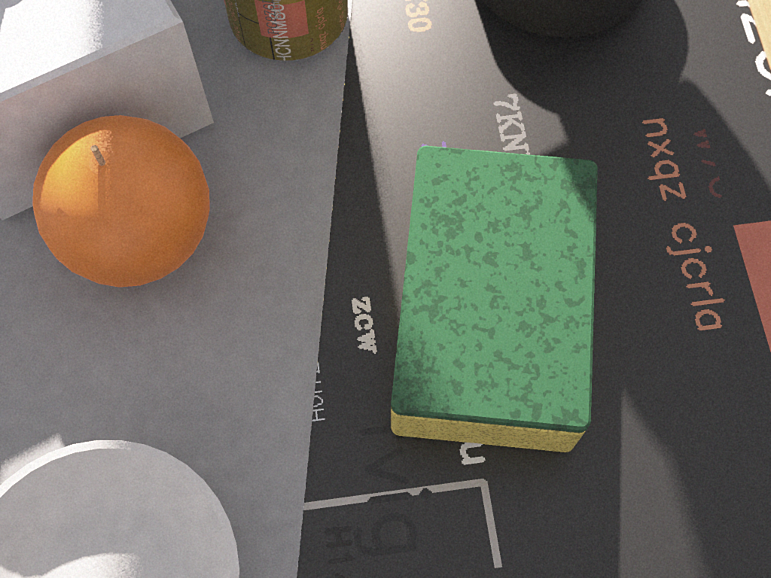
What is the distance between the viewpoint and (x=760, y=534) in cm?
36.1

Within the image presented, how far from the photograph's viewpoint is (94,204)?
0.35 m

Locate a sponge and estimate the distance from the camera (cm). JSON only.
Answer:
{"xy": [498, 300], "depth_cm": 35.6}

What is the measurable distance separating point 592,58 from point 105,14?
20.8cm

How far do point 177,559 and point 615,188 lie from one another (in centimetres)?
22.6

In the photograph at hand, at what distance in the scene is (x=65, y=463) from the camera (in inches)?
13.74

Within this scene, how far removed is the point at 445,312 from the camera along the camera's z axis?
1.164 ft

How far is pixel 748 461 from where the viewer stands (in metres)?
0.37

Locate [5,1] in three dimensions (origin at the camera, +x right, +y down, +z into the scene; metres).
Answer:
(-0.138, -0.104, 0.361)

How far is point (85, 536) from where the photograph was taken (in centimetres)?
35.7

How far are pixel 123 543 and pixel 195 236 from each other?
0.11 m

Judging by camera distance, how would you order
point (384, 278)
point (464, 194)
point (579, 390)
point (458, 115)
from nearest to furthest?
point (579, 390), point (464, 194), point (384, 278), point (458, 115)

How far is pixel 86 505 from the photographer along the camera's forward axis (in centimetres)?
35.8

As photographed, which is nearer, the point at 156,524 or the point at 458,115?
the point at 156,524

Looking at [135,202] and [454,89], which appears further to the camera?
[454,89]

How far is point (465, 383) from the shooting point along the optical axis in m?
0.34

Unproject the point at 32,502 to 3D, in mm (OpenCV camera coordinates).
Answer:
(-124, 75, 350)

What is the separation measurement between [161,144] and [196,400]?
0.10 m
